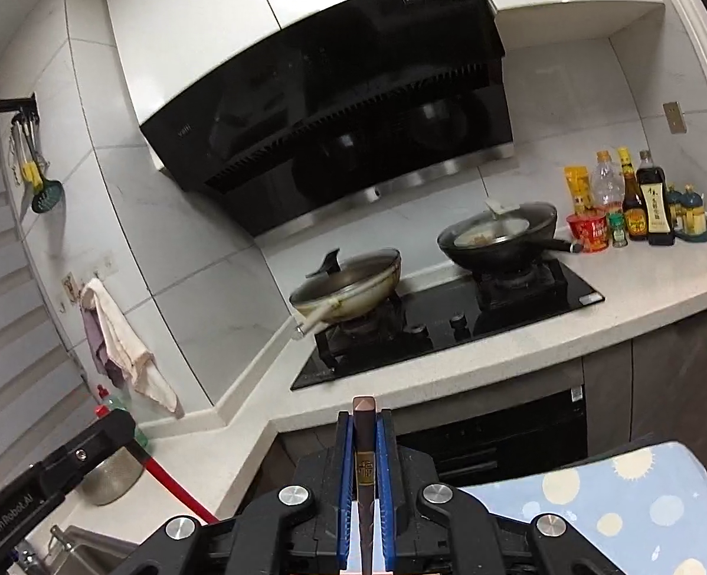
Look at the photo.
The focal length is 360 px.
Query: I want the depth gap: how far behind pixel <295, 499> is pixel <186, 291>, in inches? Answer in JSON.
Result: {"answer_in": 31.2}
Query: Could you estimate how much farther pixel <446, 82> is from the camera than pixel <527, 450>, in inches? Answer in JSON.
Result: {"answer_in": 4.3}
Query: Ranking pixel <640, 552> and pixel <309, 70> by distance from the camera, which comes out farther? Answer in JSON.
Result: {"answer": "pixel <309, 70>"}
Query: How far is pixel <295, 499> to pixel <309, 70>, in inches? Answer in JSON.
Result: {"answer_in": 33.8}
